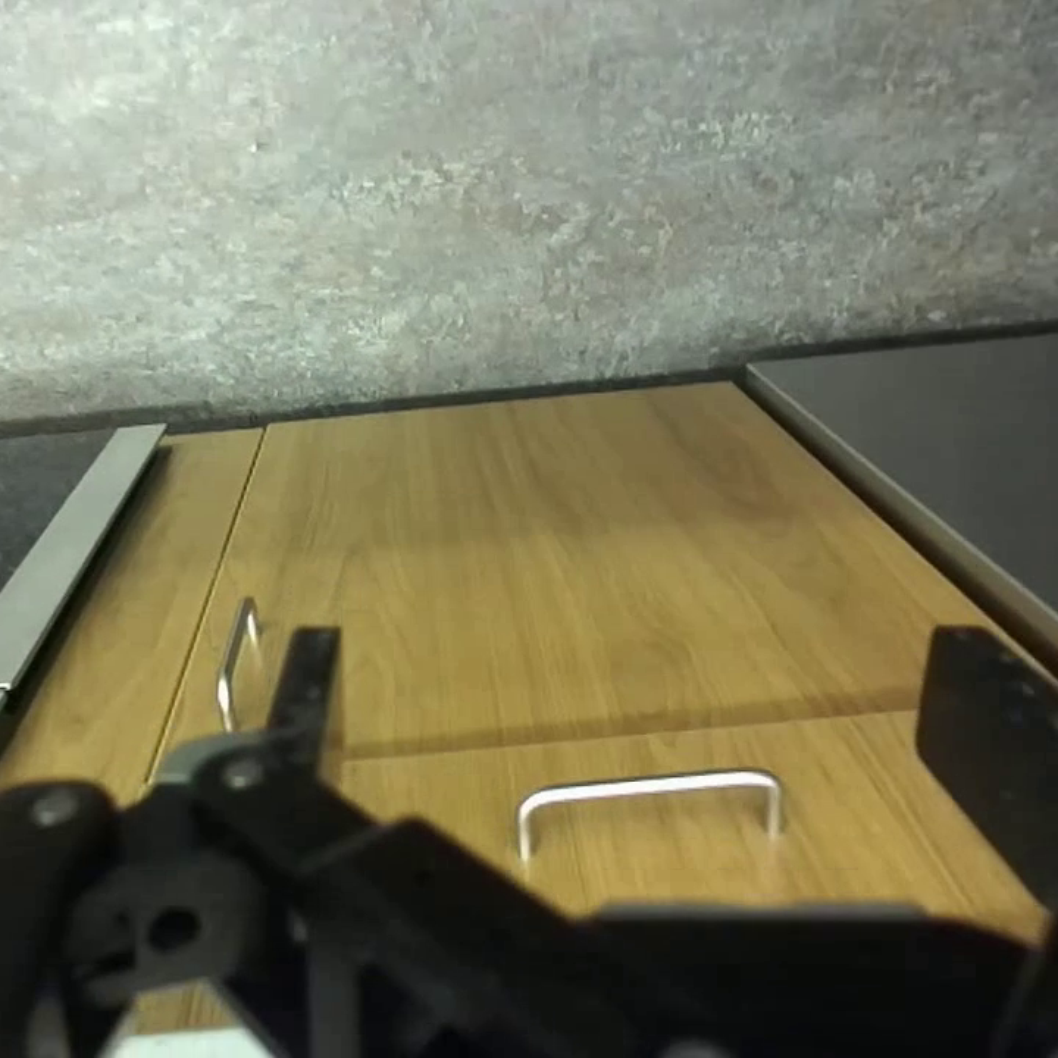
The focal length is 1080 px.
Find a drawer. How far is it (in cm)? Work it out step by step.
Pixel: (597, 567)
Opposite edges: (210, 599), (900, 539)
Size in the image = sqrt((900 - 210)^2 + (599 - 539)^2) = 693 px
Physical size ≈ 45.3 cm
Depth = focal length * physical size / size in the image = 1080 * 45.3 / 693 = 70.6 cm
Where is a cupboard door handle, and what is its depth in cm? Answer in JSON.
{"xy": [741, 776], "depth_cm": 43.9}
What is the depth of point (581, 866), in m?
0.44
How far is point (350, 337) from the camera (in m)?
1.19
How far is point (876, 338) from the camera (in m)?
1.19
